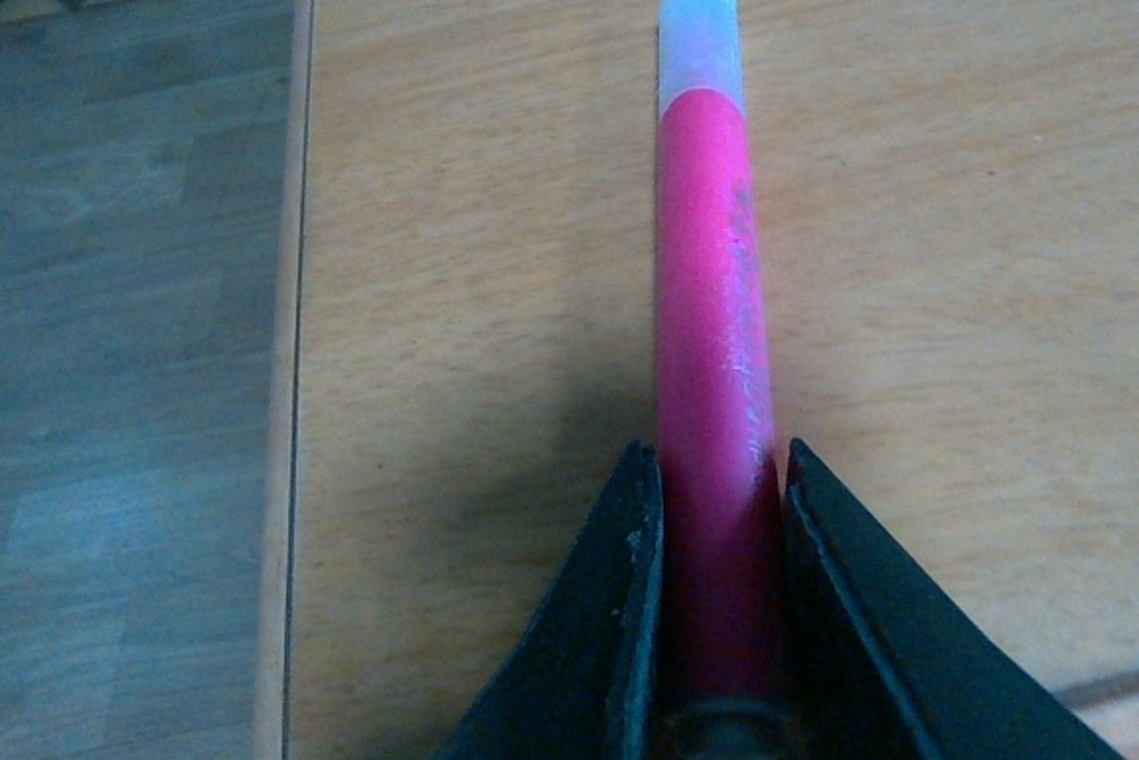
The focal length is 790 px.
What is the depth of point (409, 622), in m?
0.106
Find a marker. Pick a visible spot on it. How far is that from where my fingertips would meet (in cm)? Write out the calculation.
Where the fingertips would meet: at (700, 491), depth ≈ 10.2 cm
Marker: at (717, 441), depth ≈ 9.6 cm
Ahead = object depth - fingertip depth = 9.6 - 10.2 = -0.6 cm
Right of the fingertips ≈ 0.2 cm
Down from the fingertips ≈ -0.7 cm
Total distance = √(ahead² + right² + down²) = √((-0.6)² + 0.2² + (-0.7)²) = 0.9 cm
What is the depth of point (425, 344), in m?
0.131
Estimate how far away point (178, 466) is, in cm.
72.6
